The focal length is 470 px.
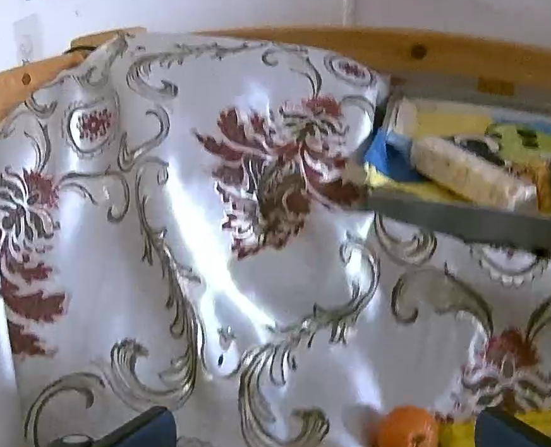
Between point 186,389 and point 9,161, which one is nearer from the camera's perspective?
point 186,389

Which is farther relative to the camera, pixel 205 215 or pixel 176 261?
pixel 205 215

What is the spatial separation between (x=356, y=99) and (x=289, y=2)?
0.261 m

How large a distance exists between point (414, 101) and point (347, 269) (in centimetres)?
31.8

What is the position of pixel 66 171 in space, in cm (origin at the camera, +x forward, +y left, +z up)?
(35.9, 17.2, 4.8)

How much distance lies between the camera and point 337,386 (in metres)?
0.283

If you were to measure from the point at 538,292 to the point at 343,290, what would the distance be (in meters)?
0.133

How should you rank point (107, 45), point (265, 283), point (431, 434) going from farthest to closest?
point (107, 45), point (265, 283), point (431, 434)

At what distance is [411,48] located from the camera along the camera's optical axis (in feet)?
1.818

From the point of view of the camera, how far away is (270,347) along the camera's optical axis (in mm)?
297

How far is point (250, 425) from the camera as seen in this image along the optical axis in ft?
0.835

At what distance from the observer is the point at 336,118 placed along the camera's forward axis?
0.436m

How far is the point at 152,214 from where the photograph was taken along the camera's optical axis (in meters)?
0.322

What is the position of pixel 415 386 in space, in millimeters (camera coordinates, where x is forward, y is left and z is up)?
(279, -90, -104)

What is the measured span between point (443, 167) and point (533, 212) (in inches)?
3.95

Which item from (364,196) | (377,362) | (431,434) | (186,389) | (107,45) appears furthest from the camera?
(107,45)

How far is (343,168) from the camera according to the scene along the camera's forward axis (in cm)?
40.3

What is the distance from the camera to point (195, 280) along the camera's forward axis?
0.300 metres

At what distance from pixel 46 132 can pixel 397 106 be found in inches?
14.82

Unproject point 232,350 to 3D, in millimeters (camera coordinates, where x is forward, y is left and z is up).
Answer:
(285, 28, -79)

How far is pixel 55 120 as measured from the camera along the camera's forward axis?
38.8cm

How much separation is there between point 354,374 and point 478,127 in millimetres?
360

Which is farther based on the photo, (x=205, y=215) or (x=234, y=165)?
(x=234, y=165)
